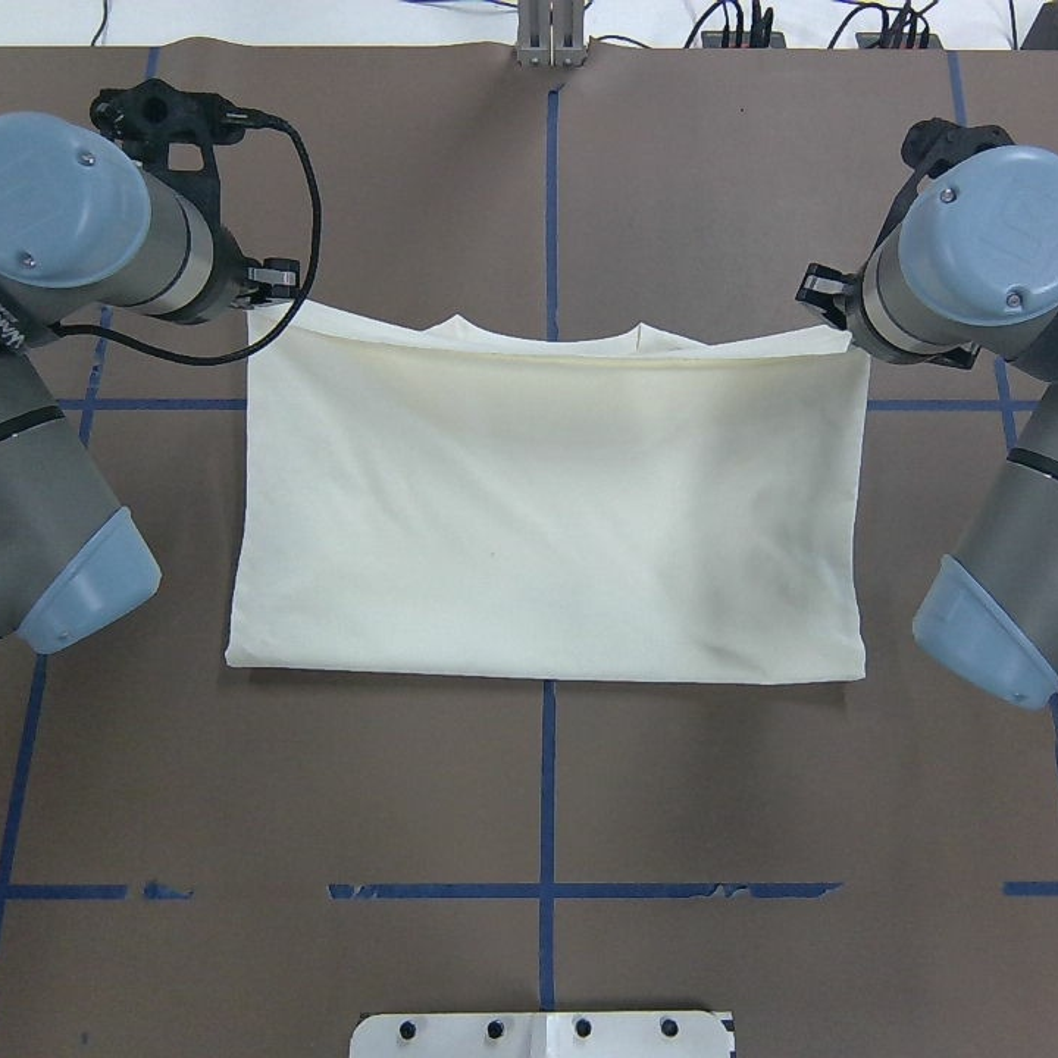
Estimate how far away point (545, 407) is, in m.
0.851
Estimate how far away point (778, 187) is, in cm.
98.3
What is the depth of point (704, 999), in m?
0.732
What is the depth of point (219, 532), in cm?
85.4
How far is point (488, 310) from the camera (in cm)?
93.3
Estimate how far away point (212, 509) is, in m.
0.861
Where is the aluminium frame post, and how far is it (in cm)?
(550, 33), 99.1 cm
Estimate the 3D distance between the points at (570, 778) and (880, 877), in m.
0.241
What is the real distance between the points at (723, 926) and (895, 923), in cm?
12.6
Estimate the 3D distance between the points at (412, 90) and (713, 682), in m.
0.656
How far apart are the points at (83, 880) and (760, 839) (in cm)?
50.3
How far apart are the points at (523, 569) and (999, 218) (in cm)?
47.6
